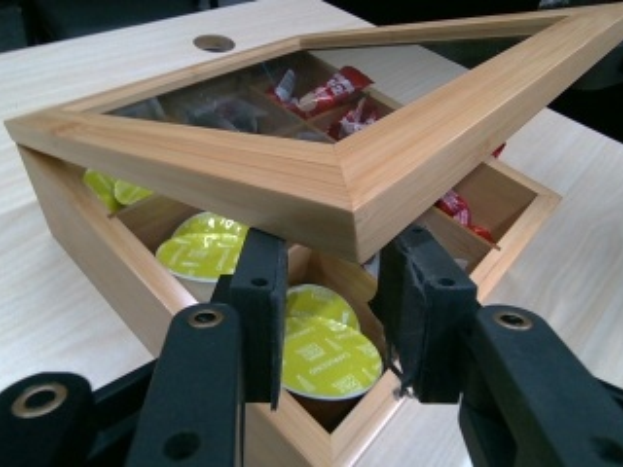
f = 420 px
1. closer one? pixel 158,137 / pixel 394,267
Pixel 394,267 sits closer.
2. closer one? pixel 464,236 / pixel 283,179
Pixel 283,179 sits closer.
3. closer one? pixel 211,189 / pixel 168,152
Pixel 211,189 sits closer.
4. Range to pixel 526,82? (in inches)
Maybe 5.5 inches.
